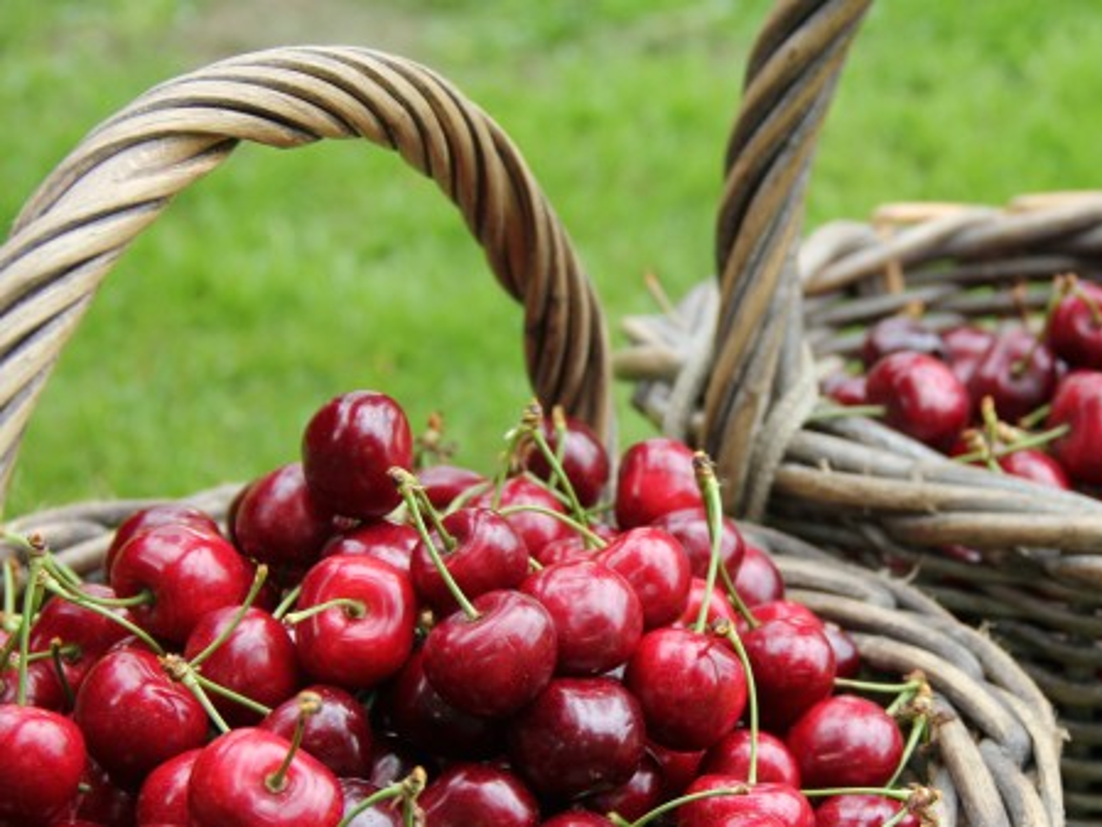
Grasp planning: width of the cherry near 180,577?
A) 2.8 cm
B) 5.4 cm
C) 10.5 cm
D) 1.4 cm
A) 2.8 cm
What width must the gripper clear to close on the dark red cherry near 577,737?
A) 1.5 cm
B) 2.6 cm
B) 2.6 cm
